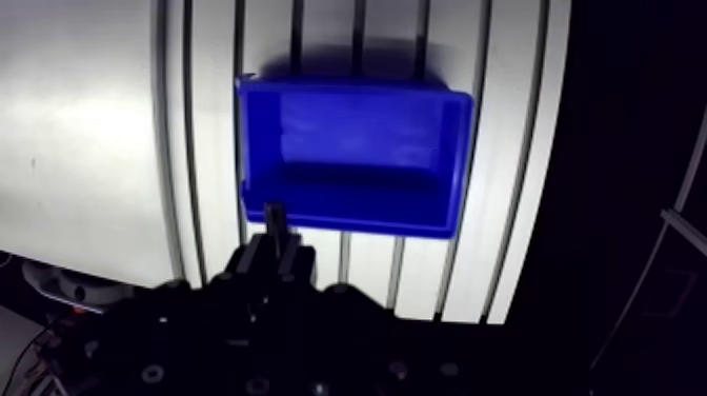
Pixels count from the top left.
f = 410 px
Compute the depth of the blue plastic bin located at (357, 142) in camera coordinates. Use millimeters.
The blue plastic bin located at (357, 142) sits about 335 mm away.
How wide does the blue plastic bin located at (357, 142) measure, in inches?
About 4.1 in across.
